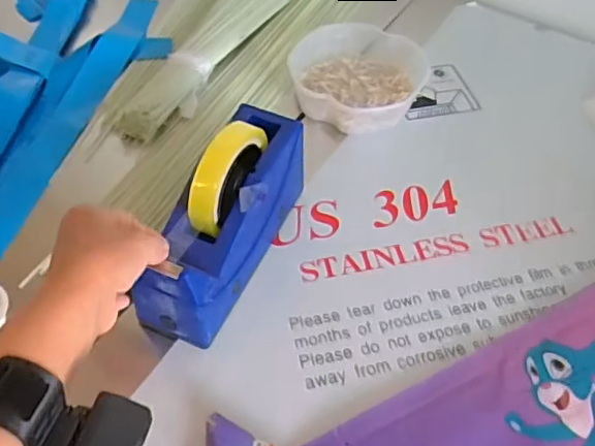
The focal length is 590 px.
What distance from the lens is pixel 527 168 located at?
649mm

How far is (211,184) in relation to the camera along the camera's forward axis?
18.52 inches

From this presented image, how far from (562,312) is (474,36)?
0.43 meters

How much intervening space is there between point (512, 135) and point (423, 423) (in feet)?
1.20

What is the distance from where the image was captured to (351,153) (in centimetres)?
64.5

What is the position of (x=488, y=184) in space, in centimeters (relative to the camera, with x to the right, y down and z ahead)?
(20.4, -4.2, 63.2)

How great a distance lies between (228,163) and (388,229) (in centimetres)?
19.3

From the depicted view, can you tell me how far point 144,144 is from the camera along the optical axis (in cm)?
64.2

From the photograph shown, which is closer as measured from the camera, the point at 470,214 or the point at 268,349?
the point at 268,349

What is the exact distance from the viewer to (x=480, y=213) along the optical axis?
60.5cm

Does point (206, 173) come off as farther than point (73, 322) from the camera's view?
Yes

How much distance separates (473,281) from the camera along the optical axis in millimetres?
551

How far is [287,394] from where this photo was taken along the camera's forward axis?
47.5 cm

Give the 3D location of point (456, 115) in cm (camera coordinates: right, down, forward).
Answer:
(18.6, -12.6, 69.1)

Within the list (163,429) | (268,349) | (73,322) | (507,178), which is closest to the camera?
(73,322)

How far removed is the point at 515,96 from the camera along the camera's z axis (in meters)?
0.72

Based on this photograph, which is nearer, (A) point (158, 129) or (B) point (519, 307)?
(B) point (519, 307)

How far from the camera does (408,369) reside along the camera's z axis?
1.629ft

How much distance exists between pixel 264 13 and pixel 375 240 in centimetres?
37.8

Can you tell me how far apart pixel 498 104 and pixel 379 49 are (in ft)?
0.53

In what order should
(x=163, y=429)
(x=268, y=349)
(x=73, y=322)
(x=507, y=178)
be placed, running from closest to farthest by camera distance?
(x=73, y=322)
(x=163, y=429)
(x=268, y=349)
(x=507, y=178)

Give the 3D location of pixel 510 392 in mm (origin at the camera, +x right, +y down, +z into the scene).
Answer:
(173, 138, 477)

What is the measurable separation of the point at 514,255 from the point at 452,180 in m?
0.11
